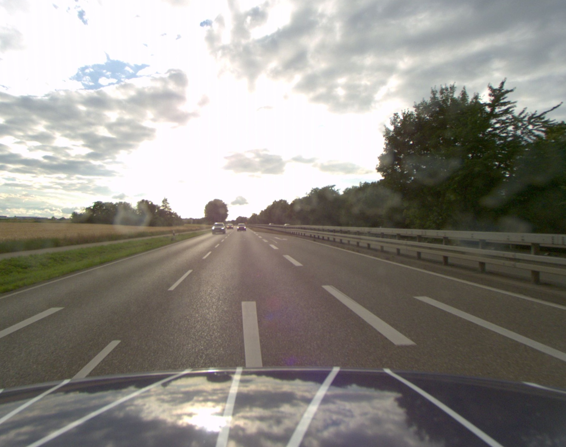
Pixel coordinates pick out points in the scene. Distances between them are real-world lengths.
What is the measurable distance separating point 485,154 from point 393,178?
7481 millimetres

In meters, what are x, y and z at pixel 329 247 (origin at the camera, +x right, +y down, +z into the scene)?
(2.57, 1.46, 17.85)

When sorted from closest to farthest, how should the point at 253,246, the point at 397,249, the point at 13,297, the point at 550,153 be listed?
1. the point at 13,297
2. the point at 397,249
3. the point at 253,246
4. the point at 550,153

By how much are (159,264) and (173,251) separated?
5083 mm

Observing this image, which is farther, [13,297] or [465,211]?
[465,211]

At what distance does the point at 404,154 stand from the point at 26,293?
1126 inches

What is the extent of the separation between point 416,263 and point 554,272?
4.63 meters

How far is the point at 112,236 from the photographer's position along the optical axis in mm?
29541

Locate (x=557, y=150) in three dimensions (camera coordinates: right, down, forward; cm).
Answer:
(1811, -492, 2253)

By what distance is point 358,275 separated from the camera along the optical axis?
894cm

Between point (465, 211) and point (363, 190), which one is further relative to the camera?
point (363, 190)

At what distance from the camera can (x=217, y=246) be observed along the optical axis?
766 inches

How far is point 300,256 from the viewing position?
542 inches

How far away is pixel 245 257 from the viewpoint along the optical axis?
13321 mm

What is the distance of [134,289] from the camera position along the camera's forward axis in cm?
699

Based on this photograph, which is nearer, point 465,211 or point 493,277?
point 493,277

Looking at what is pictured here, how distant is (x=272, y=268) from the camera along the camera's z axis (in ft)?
33.9

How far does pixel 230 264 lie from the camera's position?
11.1 metres

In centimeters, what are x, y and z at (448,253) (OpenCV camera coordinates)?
(450, 84, 886)

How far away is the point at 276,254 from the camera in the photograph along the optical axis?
14.3 metres

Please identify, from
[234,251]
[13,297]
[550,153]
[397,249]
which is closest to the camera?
[13,297]

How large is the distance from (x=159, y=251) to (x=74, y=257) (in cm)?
491

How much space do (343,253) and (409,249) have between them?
4.26 meters
